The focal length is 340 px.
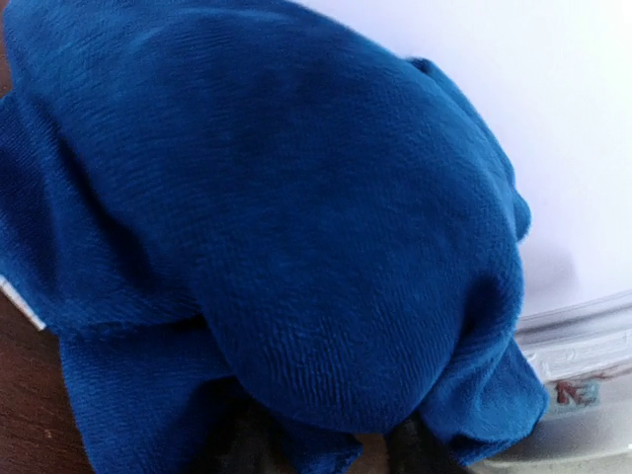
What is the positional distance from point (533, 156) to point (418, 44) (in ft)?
0.228

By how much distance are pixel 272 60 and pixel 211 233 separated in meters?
0.039

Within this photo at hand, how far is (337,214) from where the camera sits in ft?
0.219

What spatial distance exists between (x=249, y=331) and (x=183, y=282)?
17 millimetres

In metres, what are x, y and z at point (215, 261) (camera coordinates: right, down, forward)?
(-0.021, 0.005, 0.064)

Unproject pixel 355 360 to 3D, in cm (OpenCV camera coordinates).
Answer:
(0.7, 2.6, 6.4)

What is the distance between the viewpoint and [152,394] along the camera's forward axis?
0.201 ft

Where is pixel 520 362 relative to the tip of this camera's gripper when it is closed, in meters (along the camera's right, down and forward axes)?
(0.071, -0.008, 0.009)

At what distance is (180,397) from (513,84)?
131 mm

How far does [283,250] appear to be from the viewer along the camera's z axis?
0.214 feet

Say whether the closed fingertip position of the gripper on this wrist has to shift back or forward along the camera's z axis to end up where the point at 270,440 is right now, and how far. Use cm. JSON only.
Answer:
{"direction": "back", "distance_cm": 2.7}

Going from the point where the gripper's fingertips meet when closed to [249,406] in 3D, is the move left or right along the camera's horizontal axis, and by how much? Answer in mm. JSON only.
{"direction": "left", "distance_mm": 19}

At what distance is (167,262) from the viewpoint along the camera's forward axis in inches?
2.55

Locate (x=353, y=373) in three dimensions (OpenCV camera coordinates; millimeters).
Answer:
(7, 28, 64)

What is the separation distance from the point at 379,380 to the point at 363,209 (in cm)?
3.6

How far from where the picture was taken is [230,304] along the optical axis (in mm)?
64

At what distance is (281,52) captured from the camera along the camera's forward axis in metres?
0.065

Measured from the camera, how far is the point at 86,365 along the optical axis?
58 mm

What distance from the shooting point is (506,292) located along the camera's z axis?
0.071m

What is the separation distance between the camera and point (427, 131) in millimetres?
68

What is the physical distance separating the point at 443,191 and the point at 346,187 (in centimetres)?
2.1

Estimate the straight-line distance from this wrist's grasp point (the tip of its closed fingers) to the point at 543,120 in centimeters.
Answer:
12.6
